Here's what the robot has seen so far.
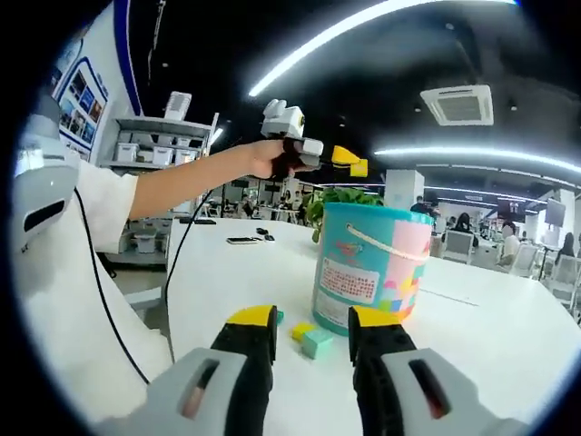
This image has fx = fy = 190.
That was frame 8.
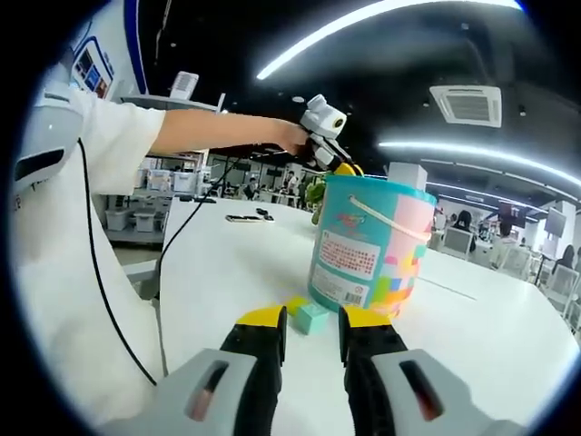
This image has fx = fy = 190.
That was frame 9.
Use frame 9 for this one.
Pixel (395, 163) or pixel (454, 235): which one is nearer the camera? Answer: Pixel (454, 235).
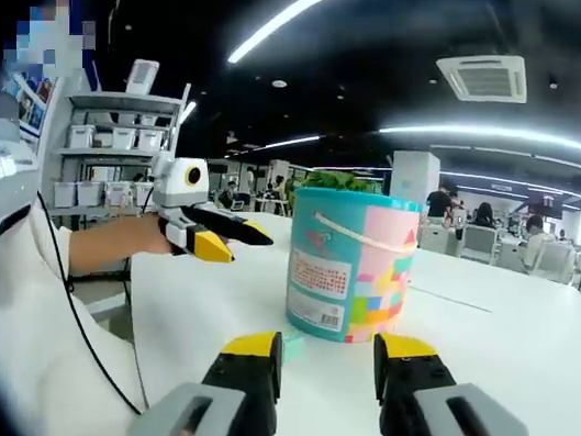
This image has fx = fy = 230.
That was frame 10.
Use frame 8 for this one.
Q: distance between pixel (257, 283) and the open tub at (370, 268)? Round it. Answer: 29 cm.
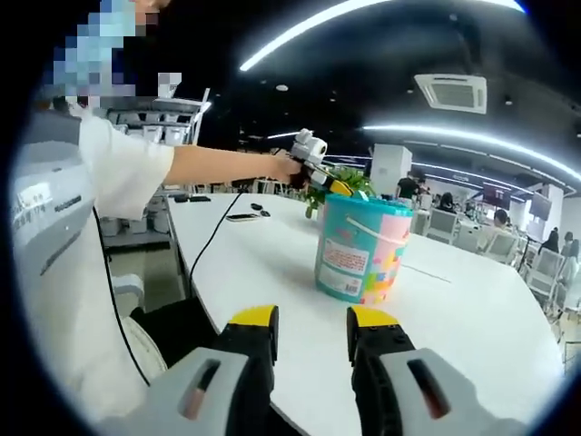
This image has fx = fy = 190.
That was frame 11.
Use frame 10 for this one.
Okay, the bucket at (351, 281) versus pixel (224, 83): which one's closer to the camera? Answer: The bucket at (351, 281).
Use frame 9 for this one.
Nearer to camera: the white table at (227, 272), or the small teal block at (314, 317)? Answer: The small teal block.
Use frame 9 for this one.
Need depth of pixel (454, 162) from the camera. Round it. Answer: 367 cm.
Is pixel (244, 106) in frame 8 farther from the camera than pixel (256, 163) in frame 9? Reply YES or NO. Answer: NO.
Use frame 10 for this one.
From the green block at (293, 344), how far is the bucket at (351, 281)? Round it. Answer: 11 cm.
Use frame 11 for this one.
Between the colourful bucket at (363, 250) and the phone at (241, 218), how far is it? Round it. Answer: 69 cm.
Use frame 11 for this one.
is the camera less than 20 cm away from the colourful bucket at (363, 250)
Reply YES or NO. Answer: NO.
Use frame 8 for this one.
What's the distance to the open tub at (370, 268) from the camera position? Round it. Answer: 24 cm.
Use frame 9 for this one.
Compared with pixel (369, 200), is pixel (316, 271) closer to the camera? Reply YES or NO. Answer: NO.
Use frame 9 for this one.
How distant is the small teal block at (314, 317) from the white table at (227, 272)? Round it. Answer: 20 cm.
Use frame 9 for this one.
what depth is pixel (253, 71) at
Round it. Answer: 232 cm.
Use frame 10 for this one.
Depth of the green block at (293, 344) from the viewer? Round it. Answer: 24 cm.
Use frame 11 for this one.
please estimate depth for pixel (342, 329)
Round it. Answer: 28 cm.
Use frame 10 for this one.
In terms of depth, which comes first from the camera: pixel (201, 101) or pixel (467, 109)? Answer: Pixel (467, 109).
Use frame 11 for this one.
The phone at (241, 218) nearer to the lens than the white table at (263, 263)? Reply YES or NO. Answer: NO.
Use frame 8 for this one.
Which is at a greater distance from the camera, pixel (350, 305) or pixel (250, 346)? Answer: Pixel (350, 305).
